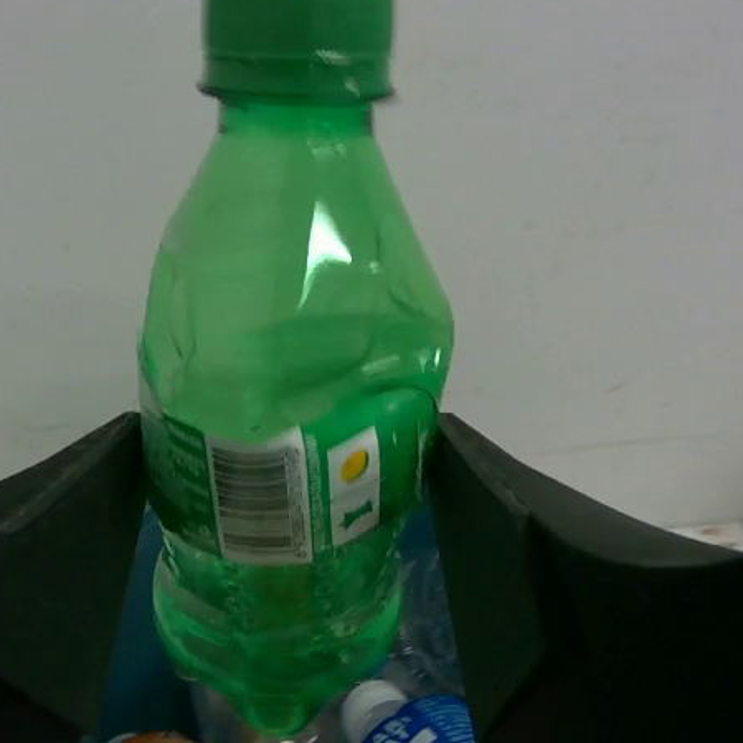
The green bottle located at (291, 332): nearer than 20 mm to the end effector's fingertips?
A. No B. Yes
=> A
